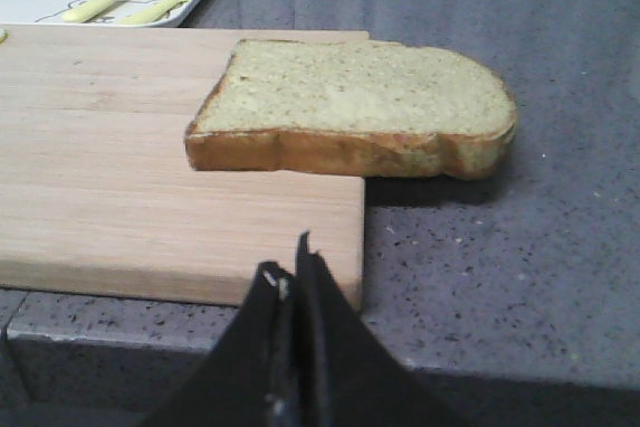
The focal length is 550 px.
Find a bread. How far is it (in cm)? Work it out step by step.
Position in the image: (359, 107)
Edge pixels: (204, 103), (516, 112)
Span in the image = √((516 - 204)² + (112 - 103)²) = 312 px
Actual span ≈ 14.1 cm
Distance = focal length · actual span / span in the image = 550 · 14.1 / 312 = 24.9 cm
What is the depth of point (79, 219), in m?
0.215
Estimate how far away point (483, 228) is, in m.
0.227
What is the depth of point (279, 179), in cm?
23.5
